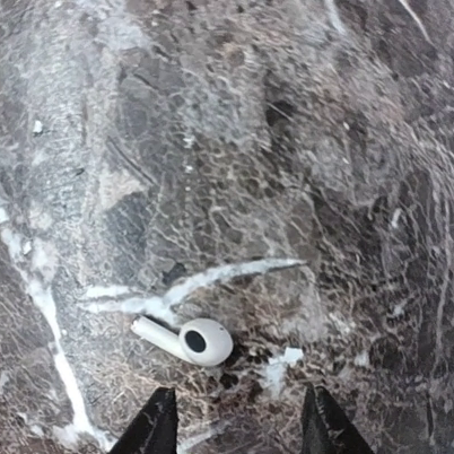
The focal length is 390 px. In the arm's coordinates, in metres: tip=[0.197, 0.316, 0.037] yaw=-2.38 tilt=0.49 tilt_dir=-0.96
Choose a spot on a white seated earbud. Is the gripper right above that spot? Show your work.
White seated earbud: at (202, 343)
Spot straight below the gripper: (234, 371)
Error right in the picture ~ -0.010 m
Error up in the picture ~ 0.013 m
Picture right, in the arm's axes = (cos(yaw), sin(yaw)) = (cos(-2.38), sin(-2.38)) = (-0.724, -0.690)
Picture up, in the arm's axes = (-sin(yaw), cos(yaw)) = (0.690, -0.724)
Move = error right * picture right + error up * picture up = -0.010 * (-0.724, -0.690) + 0.013 * (0.690, -0.724) = (0.016, -0.003) m
Target = tip + move = (0.197, 0.316) + (0.016, -0.003) = (0.213, 0.313) m
Distance to move = sqrt(0.016**2 + (-0.003)**2) = 0.016 m
Lined up (within 0.02 m)? 0.016 < 0.02, so yes
